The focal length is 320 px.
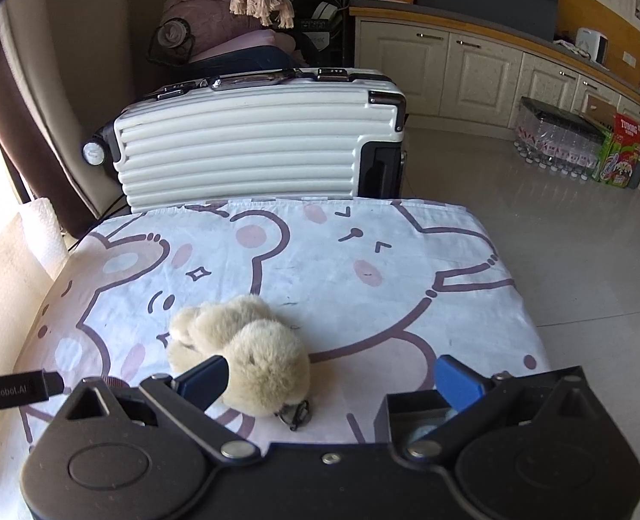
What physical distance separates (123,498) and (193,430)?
0.081 ft

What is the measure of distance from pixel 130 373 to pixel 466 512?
31.1cm

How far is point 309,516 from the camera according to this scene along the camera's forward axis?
0.124 feet

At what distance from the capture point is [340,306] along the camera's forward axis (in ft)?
1.083

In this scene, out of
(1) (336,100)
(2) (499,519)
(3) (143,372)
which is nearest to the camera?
(2) (499,519)

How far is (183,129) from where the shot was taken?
0.402 meters

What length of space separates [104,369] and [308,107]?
1.291ft

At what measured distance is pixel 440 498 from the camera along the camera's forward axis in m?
0.039

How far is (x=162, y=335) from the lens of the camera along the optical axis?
292 millimetres

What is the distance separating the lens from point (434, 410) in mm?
225

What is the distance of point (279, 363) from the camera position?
232mm

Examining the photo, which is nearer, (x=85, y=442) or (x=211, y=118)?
(x=85, y=442)

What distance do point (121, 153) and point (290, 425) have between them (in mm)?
451

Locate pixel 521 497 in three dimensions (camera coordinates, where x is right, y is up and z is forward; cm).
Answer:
(3.3, -3.9, 3.4)

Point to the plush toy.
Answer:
[246,349]

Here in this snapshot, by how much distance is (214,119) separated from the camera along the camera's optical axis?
0.397 m

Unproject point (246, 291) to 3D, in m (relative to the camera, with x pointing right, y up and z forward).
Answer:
(-0.082, -0.034, 0.347)

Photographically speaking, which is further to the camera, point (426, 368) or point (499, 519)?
point (426, 368)
